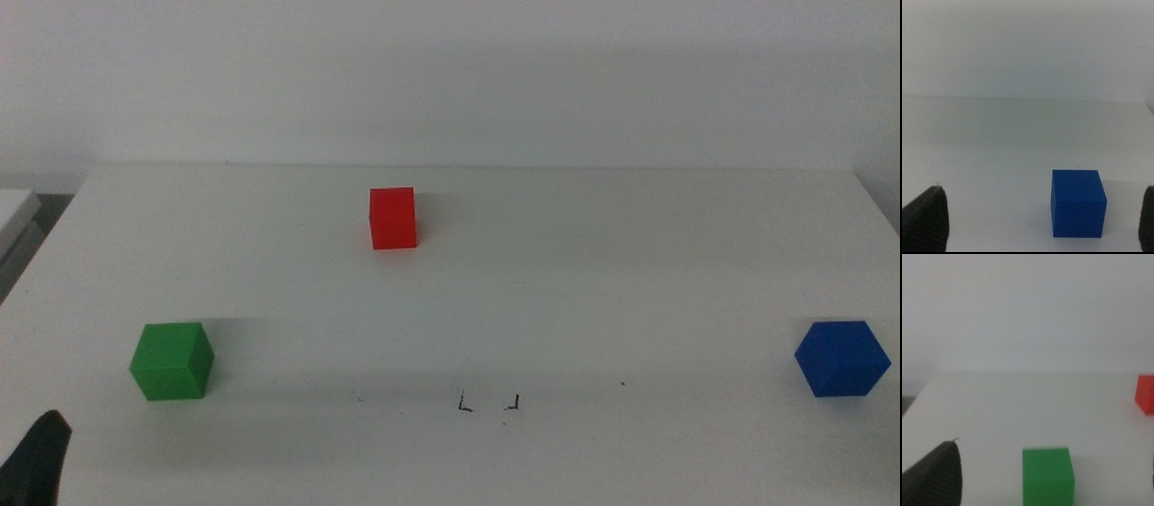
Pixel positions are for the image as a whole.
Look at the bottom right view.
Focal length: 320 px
1. How far must you still advance to be level with the green cube @ (x=1047, y=475)? Round it.
0.15 metres ahead.
2. What planar move lines the claw up with the green cube @ (x=1047, y=475), no forward motion? Round it.
0.00 metres to the left and 0.13 metres down.
